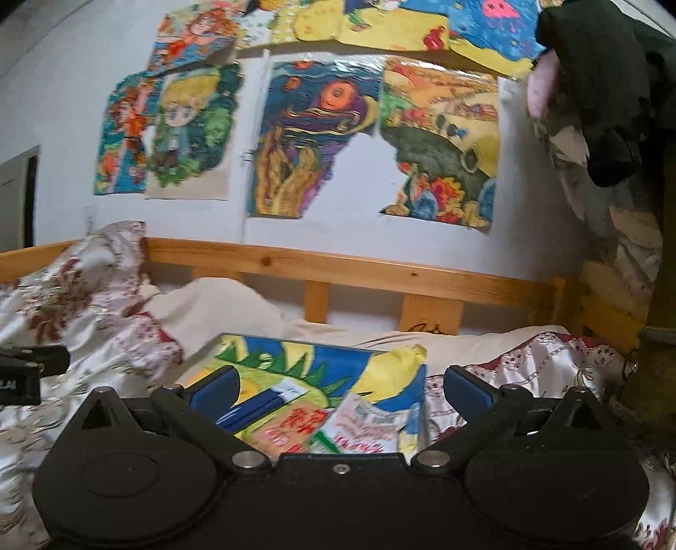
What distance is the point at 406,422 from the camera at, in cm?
~36.1 cm.
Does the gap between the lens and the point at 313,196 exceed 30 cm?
Yes.
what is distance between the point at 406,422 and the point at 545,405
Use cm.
~31.4 cm.
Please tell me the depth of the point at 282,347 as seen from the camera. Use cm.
~52.4 cm.
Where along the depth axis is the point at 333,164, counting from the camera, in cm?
~61.5 cm.
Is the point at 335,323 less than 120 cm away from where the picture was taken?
Yes.
